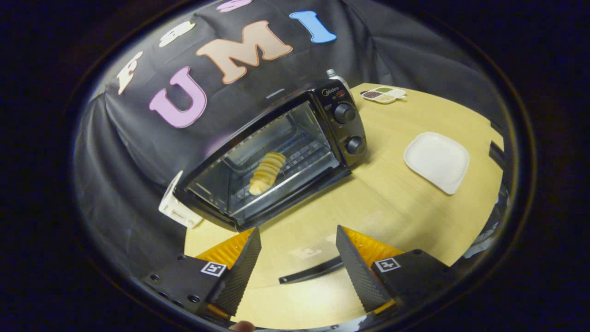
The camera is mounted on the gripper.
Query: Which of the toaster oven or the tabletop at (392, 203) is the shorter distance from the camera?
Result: tabletop
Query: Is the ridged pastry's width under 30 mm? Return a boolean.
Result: False
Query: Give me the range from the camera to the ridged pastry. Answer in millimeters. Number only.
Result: 257
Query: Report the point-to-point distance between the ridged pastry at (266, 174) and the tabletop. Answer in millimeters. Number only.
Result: 224
